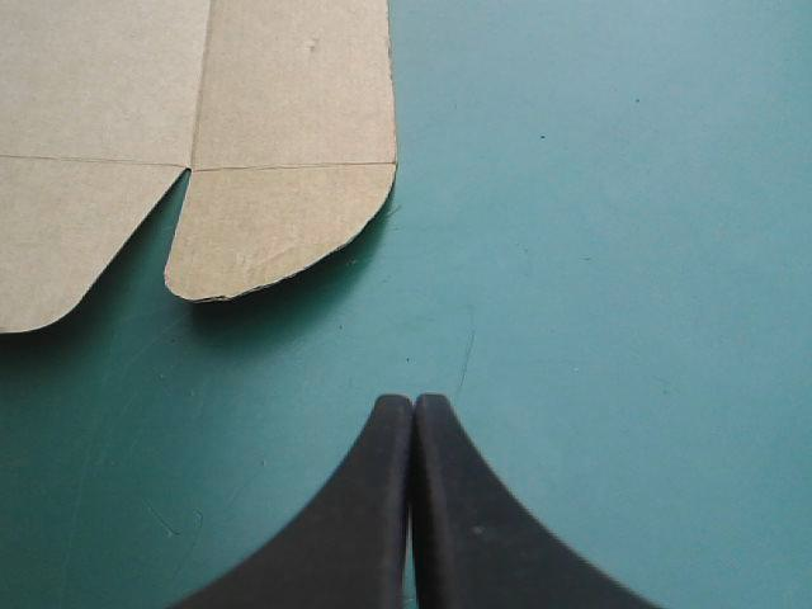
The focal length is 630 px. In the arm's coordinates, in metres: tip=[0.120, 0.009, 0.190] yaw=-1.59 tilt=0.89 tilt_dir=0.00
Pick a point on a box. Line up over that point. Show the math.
Box: at (281, 227)
Spot straight below the gripper: (413, 531)
Gap right in the image ≈ -0.059 m
Gap up in the image ≈ 0.123 m
Image right, in the arm's axes = (cos(yaw), sin(yaw)) = (cos(-1.59), sin(-1.59)) = (-0.019, -1.000)
Image up, in the arm's axes = (-sin(yaw), cos(yaw)) = (1.000, -0.019)
Move = gap right × image right + gap up × image up = -0.059 × (-0.019, -1.000) + 0.123 × (1.000, -0.019) = (0.124, 0.057) m
Goal = tip + move = (0.120, 0.009) + (0.124, 0.057) = (0.244, 0.066) m
Distance to move = √(0.124² + 0.057²) = 0.136 m
Lined up before moving (within 0.02 m)? 0.136 ≥ 0.02, so no
